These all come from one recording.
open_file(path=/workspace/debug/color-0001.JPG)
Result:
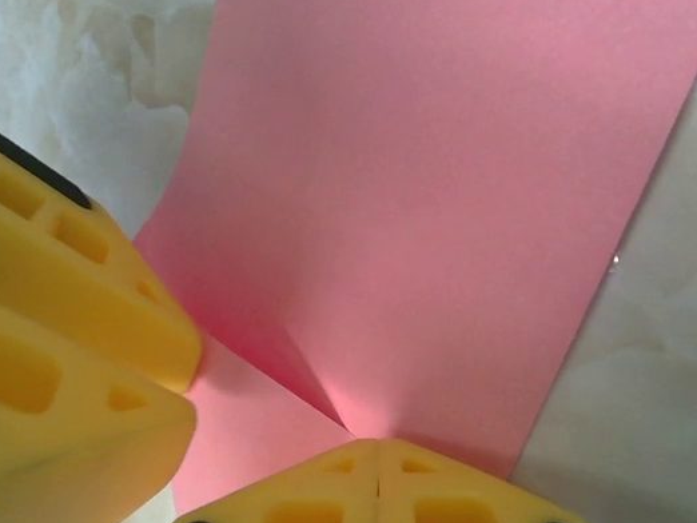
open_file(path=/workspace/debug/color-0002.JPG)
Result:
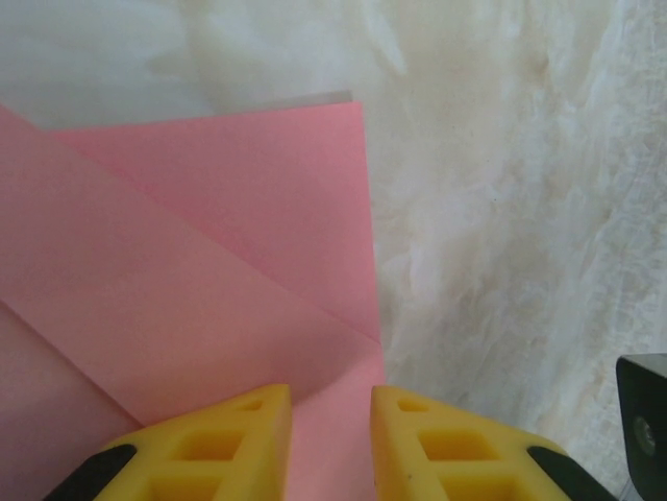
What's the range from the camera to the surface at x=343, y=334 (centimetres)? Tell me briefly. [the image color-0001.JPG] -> Roughly 9.9 cm from the viewpoint.
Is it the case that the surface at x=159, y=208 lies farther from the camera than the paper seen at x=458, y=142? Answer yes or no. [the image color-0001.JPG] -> Yes
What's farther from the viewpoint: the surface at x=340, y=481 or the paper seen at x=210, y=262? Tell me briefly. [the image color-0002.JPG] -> I think the surface at x=340, y=481.
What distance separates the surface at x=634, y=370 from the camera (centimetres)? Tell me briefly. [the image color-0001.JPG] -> Close to 7.2 cm.
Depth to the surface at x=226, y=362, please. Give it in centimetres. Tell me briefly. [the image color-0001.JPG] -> 11.6 cm, roughly.
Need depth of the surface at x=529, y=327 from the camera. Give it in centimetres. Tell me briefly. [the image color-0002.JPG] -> I'd estimate 18.1 cm.
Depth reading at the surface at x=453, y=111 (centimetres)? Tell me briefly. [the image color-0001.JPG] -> Its depth is about 8.7 cm.
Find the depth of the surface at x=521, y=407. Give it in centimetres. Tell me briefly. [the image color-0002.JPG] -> Its depth is about 18.9 cm.
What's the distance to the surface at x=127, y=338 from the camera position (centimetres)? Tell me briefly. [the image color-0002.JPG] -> Close to 6.9 cm.
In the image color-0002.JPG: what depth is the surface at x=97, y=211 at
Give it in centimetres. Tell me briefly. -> Approximately 6.4 cm.
